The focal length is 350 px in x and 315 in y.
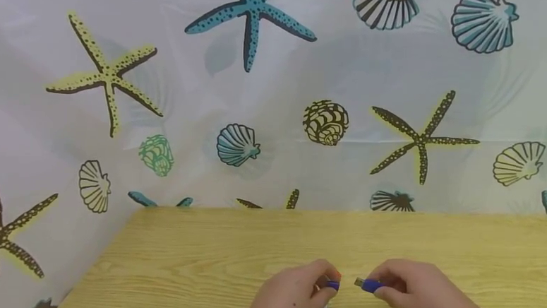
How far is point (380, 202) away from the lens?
710 millimetres

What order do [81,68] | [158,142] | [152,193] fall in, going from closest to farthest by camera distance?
[81,68] → [158,142] → [152,193]

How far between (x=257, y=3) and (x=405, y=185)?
0.448 metres

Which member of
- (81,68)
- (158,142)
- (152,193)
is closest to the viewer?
(81,68)

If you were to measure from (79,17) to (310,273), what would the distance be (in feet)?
1.762

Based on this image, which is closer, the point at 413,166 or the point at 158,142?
the point at 413,166

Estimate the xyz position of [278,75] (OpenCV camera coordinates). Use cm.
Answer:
(0.9, -14.4, 59.3)

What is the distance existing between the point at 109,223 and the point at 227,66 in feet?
1.354

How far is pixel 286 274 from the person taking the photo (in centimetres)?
45.2

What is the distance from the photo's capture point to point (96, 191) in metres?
0.700

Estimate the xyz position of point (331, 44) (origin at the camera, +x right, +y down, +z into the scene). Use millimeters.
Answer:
(90, -189, 544)

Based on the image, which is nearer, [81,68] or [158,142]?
[81,68]

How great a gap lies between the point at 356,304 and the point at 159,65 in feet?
1.766

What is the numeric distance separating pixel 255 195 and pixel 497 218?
1.643 feet

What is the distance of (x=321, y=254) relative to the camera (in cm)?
65.1

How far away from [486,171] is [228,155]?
49.3 cm

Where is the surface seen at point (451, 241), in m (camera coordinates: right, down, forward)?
(0.335, 0.183, 0.627)

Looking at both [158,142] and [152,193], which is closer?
[158,142]

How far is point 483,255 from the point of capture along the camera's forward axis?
58.8cm

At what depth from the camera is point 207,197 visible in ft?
2.574

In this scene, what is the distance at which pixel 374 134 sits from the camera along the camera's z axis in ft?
2.026

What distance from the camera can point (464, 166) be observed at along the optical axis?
0.626 metres

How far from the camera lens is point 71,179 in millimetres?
635
